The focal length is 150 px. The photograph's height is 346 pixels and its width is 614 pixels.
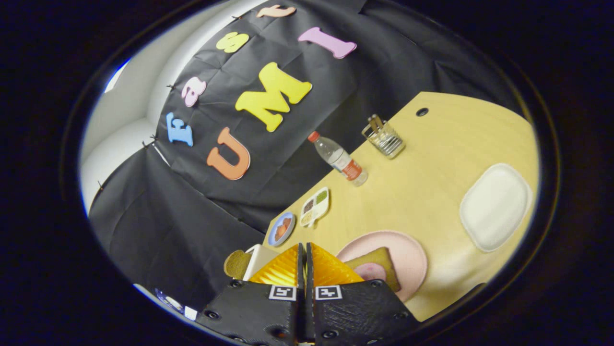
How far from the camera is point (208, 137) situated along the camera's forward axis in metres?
0.82

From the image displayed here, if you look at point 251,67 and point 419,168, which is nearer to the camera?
point 419,168

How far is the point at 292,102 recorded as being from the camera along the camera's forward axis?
72.3cm

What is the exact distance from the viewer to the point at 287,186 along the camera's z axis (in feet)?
3.12

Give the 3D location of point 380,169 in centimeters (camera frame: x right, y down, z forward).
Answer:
(22.0, -2.2, 46.2)

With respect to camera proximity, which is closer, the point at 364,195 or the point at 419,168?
the point at 419,168

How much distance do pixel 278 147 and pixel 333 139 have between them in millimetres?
307

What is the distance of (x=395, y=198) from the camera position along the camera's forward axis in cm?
33.3

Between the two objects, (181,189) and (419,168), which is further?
(181,189)

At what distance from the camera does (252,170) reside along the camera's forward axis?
2.991 feet

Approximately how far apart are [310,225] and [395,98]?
844mm

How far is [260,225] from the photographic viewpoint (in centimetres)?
109.8

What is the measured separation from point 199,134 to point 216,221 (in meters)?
0.73

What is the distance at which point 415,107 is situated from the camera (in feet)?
1.56

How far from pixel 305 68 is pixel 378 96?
0.42 meters

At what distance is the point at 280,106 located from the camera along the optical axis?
736 millimetres

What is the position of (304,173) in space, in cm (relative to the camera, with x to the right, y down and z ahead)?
(-4.2, -1.1, 90.7)

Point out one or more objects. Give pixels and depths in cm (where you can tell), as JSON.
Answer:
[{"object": "small blue plate", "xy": [281, 228], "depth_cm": 67.7}, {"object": "white divided dish", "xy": [314, 205], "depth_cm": 61.9}, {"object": "pink plate", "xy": [412, 254], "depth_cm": 17.7}, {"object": "wire holder", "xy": [383, 137]}, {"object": "white tray", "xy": [496, 206]}, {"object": "brown bread slice", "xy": [376, 261], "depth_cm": 21.2}]
